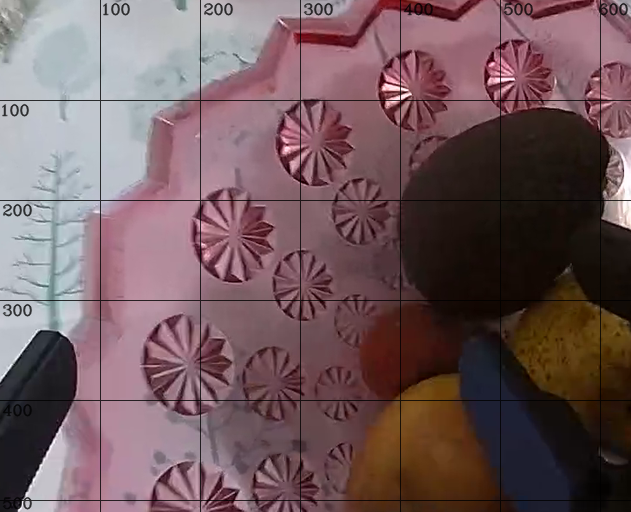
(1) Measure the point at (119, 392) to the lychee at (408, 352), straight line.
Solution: 83 mm.
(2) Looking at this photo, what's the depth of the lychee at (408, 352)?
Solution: 157 mm.
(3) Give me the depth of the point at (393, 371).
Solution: 155 mm.
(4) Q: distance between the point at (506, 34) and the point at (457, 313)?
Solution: 105 mm.
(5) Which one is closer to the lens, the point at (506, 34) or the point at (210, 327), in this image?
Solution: The point at (210, 327).
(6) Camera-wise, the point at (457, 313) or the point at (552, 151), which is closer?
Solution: The point at (552, 151).
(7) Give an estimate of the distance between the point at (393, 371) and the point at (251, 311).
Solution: 47 mm.
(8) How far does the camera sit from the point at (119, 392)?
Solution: 129 mm.
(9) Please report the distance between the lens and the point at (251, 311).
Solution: 165 mm.
